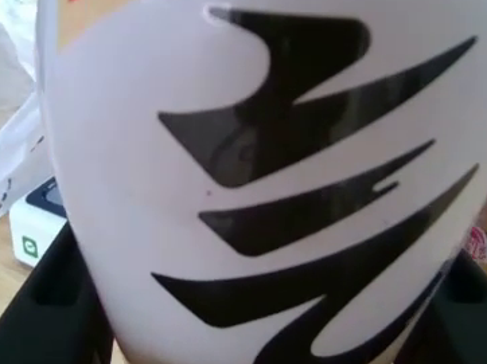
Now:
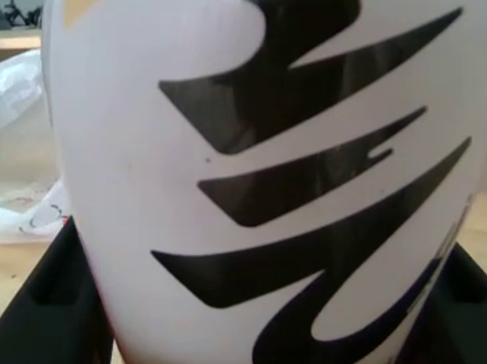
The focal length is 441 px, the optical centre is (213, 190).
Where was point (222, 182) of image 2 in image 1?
moved
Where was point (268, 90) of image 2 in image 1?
moved
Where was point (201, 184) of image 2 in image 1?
moved
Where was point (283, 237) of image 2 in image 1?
moved
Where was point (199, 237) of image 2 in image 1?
moved
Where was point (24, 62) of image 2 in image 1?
out of view
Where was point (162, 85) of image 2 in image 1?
moved
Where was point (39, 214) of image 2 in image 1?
out of view
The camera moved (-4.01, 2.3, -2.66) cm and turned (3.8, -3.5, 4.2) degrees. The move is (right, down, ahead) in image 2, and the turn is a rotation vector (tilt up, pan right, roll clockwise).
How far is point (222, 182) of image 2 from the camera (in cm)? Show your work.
In image 1: it moved, so can't triangulate
Depth by eye ≈ 5.8 cm
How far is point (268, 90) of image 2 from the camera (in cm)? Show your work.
In image 1: it moved, so can't triangulate
Depth by eye ≈ 5.3 cm
